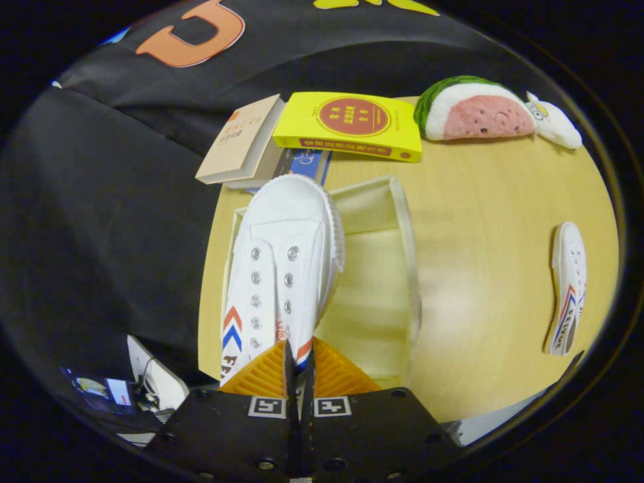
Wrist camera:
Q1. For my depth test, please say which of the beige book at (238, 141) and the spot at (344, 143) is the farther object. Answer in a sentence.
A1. The beige book at (238, 141) is deeper.

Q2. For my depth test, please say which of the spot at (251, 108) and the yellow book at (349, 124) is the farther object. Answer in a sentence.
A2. The spot at (251, 108) is deeper.

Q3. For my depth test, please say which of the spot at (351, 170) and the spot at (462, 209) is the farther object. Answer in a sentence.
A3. The spot at (351, 170) is deeper.

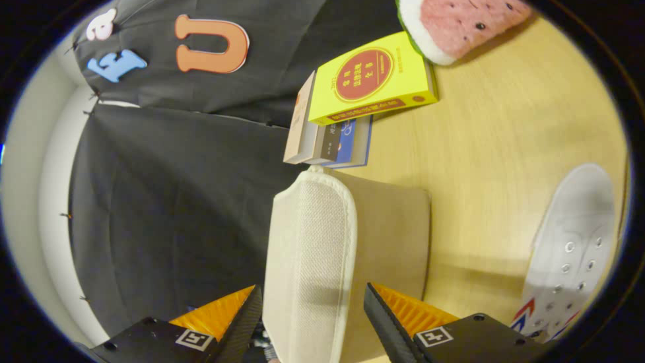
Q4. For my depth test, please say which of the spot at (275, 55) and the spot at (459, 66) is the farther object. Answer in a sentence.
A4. The spot at (275, 55) is deeper.

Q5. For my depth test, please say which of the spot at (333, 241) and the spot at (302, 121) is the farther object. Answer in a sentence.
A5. The spot at (302, 121) is deeper.

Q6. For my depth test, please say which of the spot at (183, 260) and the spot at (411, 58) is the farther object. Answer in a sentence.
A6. The spot at (183, 260) is deeper.

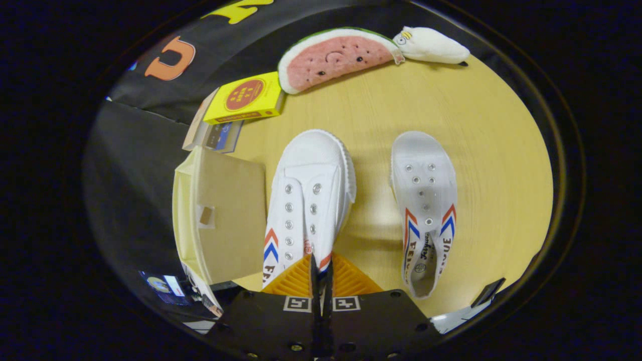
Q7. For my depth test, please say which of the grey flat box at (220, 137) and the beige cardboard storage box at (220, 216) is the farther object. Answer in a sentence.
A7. The grey flat box is deeper.

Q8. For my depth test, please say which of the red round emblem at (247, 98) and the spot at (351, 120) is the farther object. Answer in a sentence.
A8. The red round emblem at (247, 98) is deeper.

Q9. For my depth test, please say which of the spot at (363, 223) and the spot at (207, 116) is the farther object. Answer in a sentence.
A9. The spot at (207, 116) is deeper.

